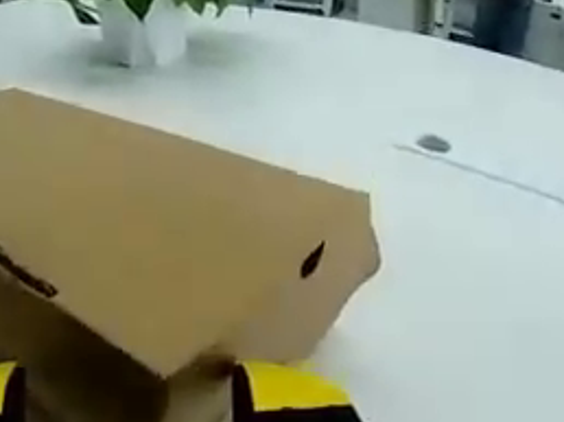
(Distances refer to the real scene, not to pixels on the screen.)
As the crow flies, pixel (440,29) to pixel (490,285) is 304.7 cm.
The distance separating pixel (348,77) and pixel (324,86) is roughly 6.4 cm.
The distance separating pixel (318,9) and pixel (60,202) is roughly 332.3 cm.
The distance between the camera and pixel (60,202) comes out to 14.7 cm.
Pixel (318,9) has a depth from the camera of 312.6 cm.
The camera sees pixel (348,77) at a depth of 67.2 cm.
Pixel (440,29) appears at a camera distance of 290.8 cm.
